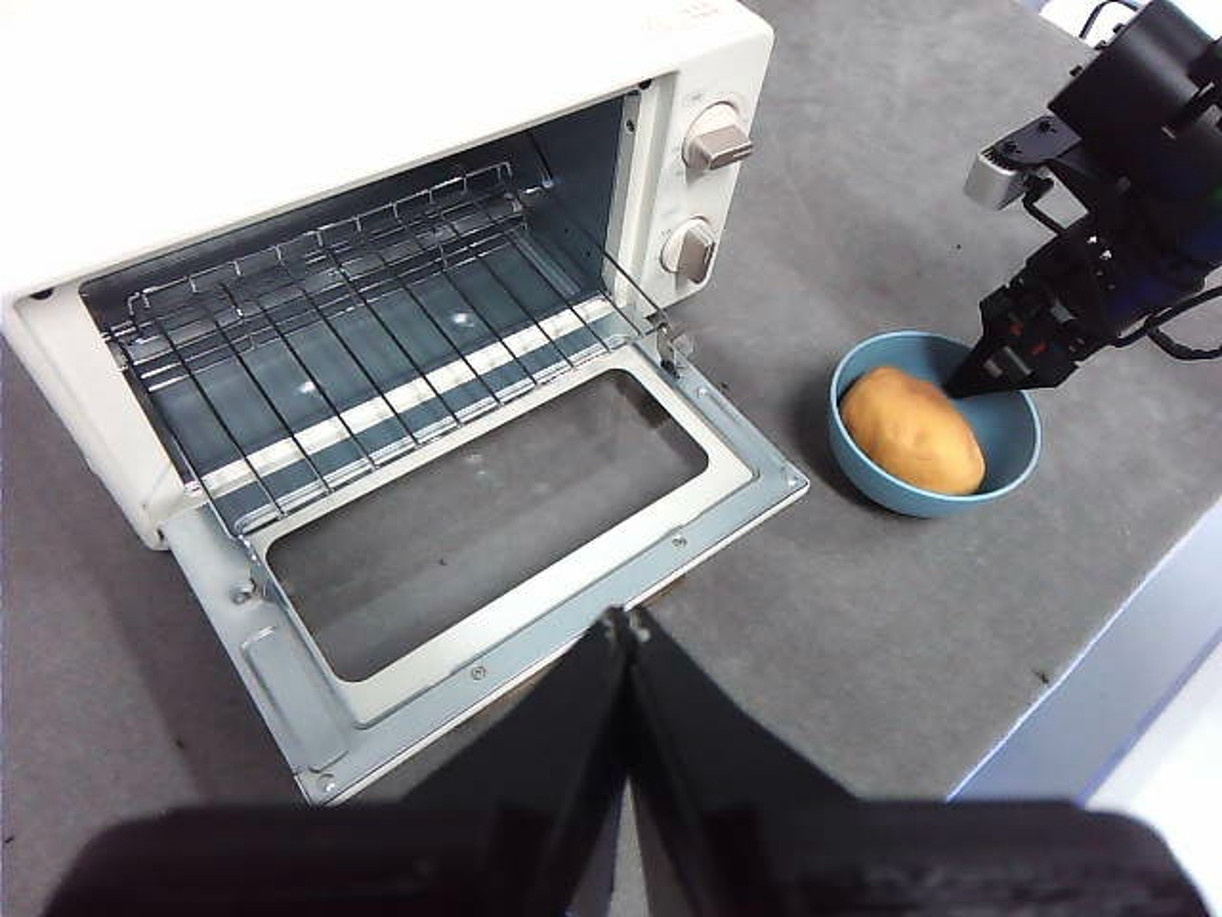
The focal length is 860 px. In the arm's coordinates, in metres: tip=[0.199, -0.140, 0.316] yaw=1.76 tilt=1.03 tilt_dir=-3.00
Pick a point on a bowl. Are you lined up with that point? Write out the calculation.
Bowl: pixel (854, 461)
Going straight down, the gripper lands: below the image
Gap right in the image ≈ 0.153 m
Gap up in the image ≈ 0.252 m
Image right, in the arm's axes = (cos(yaw), sin(yaw)) = (cos(1.76), sin(1.76)) = (-0.188, 0.982)
Image up, in the arm's axes = (-sin(yaw), cos(yaw)) = (-0.982, -0.188)
Move = gap right · image right + gap up · image up = 0.153 · (-0.188, 0.982) + 0.252 · (-0.982, -0.188) = (-0.276, 0.103) m
New position = tip + move = (0.199, -0.140) + (-0.276, 0.103) = (-0.077, -0.037) m
Distance to move = √((-0.276)² + 0.103²) = 0.295 m
Lined up (within 0.02 m)? 0.295 ≥ 0.02, so no
